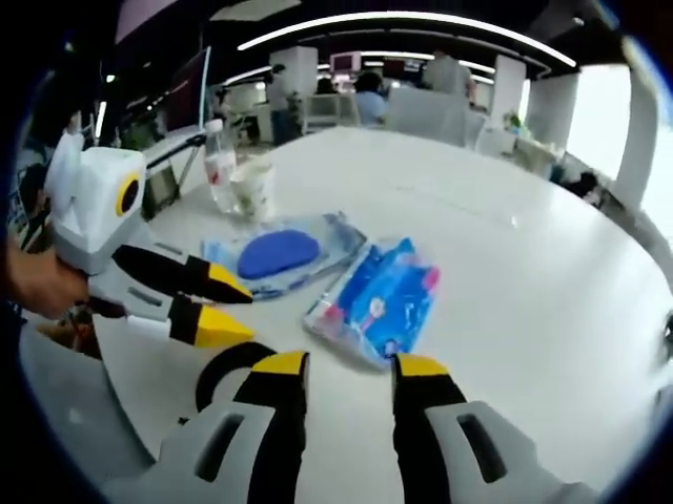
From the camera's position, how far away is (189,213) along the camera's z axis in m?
0.39

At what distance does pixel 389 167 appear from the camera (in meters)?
0.53

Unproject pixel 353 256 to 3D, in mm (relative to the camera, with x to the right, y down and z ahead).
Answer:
(9, 1, 272)

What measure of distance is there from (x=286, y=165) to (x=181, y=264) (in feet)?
1.57

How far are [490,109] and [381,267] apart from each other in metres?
5.78

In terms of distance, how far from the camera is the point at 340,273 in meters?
0.27

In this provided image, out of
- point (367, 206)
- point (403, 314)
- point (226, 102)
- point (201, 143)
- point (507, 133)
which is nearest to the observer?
point (403, 314)

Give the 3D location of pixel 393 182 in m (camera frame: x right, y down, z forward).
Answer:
(0.103, -0.160, 0.460)

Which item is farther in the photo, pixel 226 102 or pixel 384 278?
pixel 226 102

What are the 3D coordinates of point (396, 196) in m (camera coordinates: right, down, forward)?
(0.096, -0.112, 0.409)

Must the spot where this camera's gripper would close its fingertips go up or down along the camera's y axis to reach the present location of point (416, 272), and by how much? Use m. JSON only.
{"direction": "up", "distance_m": 0.036}

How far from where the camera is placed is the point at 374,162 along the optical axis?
0.56 meters

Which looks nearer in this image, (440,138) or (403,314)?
(403,314)

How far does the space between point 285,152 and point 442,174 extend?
1.575 feet

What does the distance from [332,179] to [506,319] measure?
0.42 metres

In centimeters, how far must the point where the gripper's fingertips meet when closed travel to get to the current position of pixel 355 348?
5.3

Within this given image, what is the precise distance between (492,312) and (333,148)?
2.102ft

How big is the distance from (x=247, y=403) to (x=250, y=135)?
4.56 meters

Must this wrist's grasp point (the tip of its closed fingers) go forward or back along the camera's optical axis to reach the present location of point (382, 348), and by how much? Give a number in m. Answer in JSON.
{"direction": "forward", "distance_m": 0.058}

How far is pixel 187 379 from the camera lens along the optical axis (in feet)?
0.51

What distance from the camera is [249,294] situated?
0.18 metres

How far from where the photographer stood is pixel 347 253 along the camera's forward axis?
10.63 inches

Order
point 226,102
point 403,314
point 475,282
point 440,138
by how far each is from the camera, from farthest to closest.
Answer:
point 226,102 > point 440,138 > point 475,282 > point 403,314

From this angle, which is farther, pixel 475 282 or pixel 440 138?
pixel 440 138

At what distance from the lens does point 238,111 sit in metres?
3.19

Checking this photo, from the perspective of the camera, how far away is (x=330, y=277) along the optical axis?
26.0 centimetres

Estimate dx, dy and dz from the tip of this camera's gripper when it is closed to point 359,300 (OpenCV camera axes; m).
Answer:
(-0.001, -0.017, 0.060)
